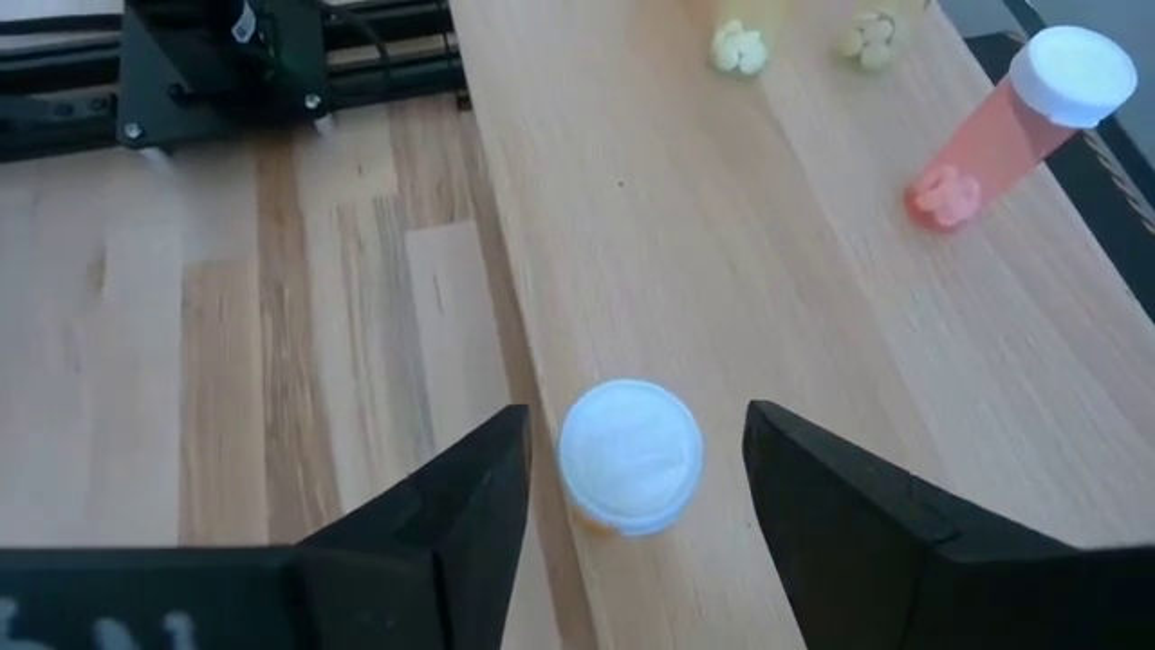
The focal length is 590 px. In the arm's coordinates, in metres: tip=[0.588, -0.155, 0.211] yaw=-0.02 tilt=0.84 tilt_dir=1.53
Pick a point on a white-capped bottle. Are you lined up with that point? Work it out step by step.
White-capped bottle: at (630, 457)
Where the gripper would land if lowered vertically: (641, 427)
Gap right in the image ≈ -0.002 m
Gap up in the image ≈ -0.007 m
Image right, in the arm's axes = (cos(yaw), sin(yaw)) = (cos(-0.02), sin(-0.02)) = (1.000, -0.020)
Image up, in the arm's axes = (-sin(yaw), cos(yaw)) = (0.020, 1.000)
Move = gap right × image right + gap up × image up = -0.002 × (1.000, -0.020) + (-0.007) × (0.020, 1.000) = (-0.002, -0.007) m
Target = tip + move = (0.588, -0.155) + (-0.002, -0.007) = (0.586, -0.162) m
Length of the move = √((-0.002)² + (-0.007)²) = 0.007 m
Lined up (within 0.02 m)? 0.007 < 0.02, so yes
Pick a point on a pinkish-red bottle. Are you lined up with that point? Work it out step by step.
Pinkish-red bottle: at (1011, 125)
Where the gripper would land if lowered vertically: (641, 427)
Gap right in the image ≈ 0.104 m
Gap up in the image ≈ 0.086 m
Image right, in the arm's axes = (cos(yaw), sin(yaw)) = (cos(-0.02), sin(-0.02)) = (1.000, -0.020)
Image up, in the arm's axes = (-sin(yaw), cos(yaw)) = (0.020, 1.000)
Move = gap right × image right + gap up × image up = 0.104 × (1.000, -0.020) + 0.086 × (0.020, 1.000) = (0.106, 0.084) m
Target = tip + move = (0.588, -0.155) + (0.106, 0.084) = (0.694, -0.071) m
Length of the move = √(0.106² + 0.084²) = 0.135 m
Lined up (within 0.02 m)? 0.135 ≥ 0.02, so no
